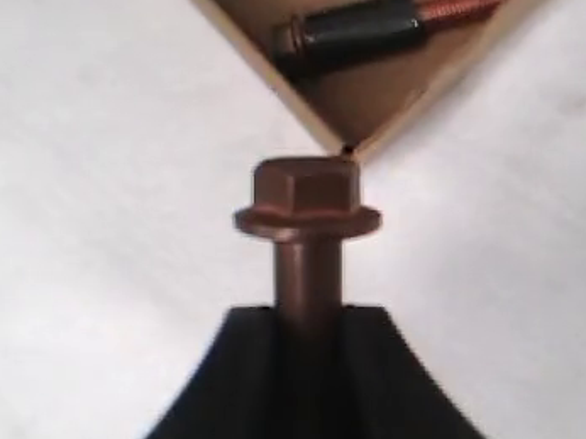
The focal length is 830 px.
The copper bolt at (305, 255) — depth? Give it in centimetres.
The copper bolt at (305, 255) sits about 10.7 centimetres away.

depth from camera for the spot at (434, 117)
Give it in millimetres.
Somewhere near 314 millimetres.

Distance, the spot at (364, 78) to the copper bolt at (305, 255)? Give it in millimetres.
About 219 millimetres.

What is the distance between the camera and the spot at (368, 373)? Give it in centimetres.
About 9.7 centimetres.

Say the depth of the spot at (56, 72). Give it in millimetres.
337 millimetres from the camera.

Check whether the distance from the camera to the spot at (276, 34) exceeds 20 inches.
Nope

